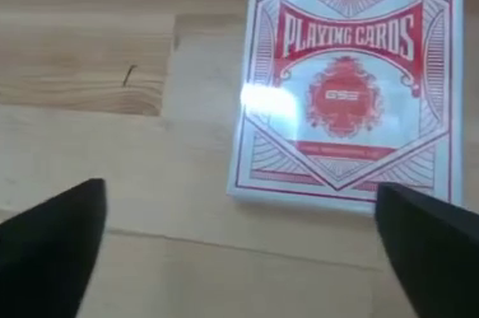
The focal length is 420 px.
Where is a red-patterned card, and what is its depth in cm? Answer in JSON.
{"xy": [349, 120], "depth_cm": 12.6}
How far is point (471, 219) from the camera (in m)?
0.08
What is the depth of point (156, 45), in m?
0.17
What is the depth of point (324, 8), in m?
0.14
